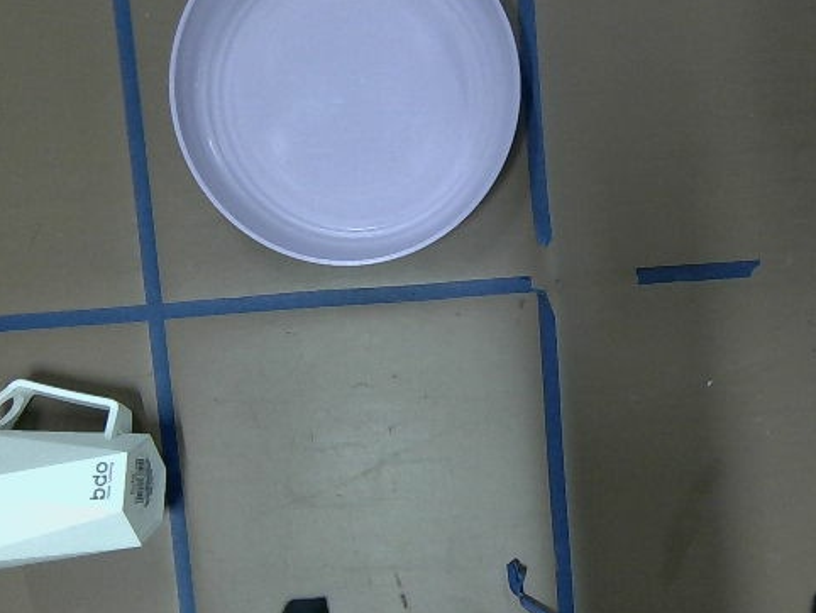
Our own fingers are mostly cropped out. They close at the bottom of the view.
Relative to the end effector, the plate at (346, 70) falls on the left.
